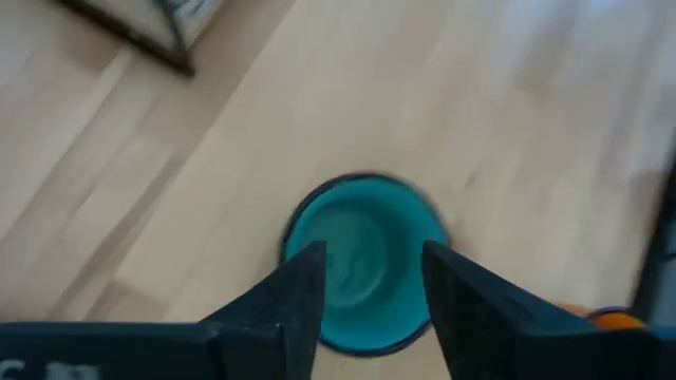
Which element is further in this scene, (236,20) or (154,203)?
(236,20)

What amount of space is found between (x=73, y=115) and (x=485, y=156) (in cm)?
37.1

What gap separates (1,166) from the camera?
24.7cm

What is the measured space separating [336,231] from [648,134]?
16.55 inches

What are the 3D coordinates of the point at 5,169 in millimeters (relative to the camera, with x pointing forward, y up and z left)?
(247, 18, 245)

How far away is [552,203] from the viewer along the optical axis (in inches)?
14.58

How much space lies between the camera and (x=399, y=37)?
34.8cm

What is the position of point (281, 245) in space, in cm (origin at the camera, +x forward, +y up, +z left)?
(29.1, -4.4, 5.1)

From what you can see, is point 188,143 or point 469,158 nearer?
point 188,143

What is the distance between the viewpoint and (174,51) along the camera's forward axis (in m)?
0.25

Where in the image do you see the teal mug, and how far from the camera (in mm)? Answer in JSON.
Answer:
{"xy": [364, 253], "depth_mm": 288}

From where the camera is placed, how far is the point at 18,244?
24.4 cm

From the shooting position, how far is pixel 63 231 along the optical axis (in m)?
0.25

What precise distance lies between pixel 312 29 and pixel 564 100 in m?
0.30

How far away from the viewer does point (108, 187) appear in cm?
26.3

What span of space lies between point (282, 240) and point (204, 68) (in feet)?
0.54

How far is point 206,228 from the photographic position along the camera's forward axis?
278 millimetres

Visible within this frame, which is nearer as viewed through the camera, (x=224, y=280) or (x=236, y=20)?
(x=224, y=280)
